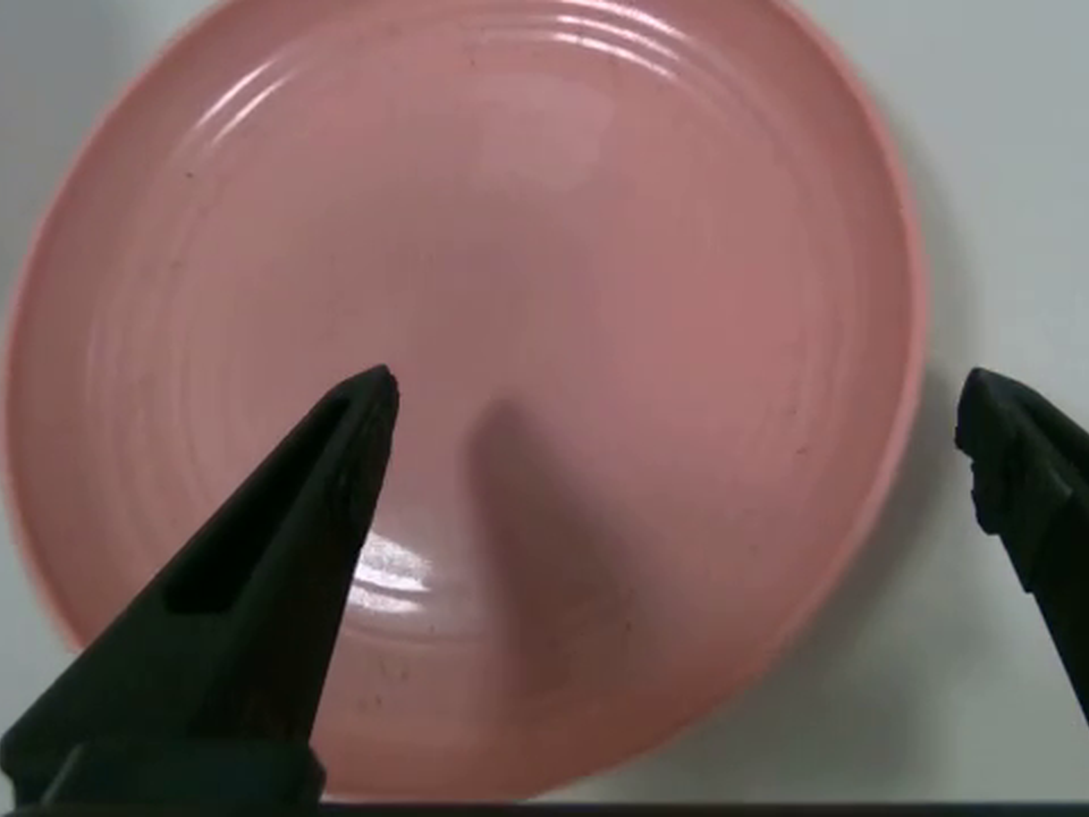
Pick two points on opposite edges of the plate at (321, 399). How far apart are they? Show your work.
Actual size ≈ 17.0 cm
Edge pixels: (1, 399), (915, 399)
Size in the image = 915 - 1 = 914 px
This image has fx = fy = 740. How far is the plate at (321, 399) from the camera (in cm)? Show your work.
Depth = focal length · actual size / size in the image = 740 · 17.0 / 914 = 13.8 cm
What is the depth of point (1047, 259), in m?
0.134
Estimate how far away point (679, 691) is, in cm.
12.2
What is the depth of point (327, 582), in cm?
9.0
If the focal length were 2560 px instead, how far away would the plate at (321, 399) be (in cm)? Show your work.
Depth = focal length · actual size / size in the image = 2560 · 17.0 / 914 = 47.6 cm
